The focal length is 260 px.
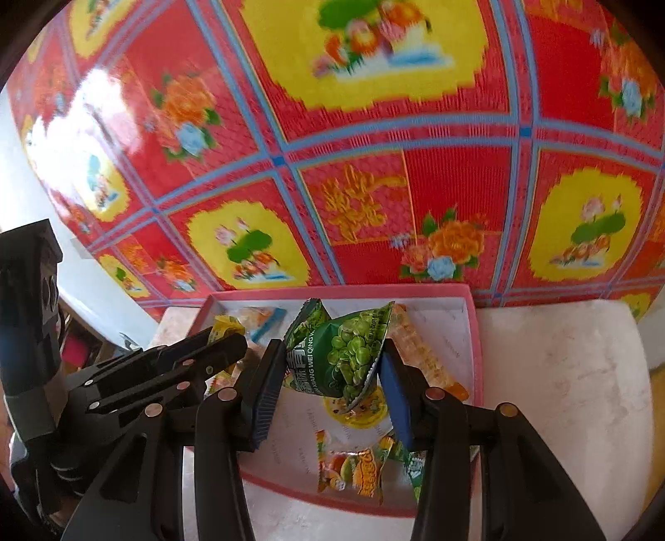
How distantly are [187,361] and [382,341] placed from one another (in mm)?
104

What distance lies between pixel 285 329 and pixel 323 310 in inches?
5.46

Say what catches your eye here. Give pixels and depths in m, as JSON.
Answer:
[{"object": "green pea bag", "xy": [345, 353], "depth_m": 0.109}]

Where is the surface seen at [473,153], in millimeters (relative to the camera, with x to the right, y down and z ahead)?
(78, -70, 115)

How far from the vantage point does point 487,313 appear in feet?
0.654

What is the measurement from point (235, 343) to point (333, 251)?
0.332 feet

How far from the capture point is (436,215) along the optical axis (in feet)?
0.505

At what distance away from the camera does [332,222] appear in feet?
0.584

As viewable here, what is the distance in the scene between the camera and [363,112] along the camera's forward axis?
0.375ft

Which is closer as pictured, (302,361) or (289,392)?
(302,361)

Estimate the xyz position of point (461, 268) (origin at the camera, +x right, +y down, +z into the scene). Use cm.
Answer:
(10.1, -0.8, 18.3)

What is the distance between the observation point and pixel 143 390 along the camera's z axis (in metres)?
0.086

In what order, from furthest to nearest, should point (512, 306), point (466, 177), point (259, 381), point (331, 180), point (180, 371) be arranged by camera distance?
1. point (512, 306)
2. point (331, 180)
3. point (466, 177)
4. point (180, 371)
5. point (259, 381)

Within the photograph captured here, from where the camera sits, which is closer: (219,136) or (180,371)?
(180,371)

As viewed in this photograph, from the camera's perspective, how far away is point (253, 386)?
8.0cm

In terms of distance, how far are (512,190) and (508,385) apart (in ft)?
0.466

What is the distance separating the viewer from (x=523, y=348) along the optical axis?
16.4cm

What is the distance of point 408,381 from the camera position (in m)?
0.082
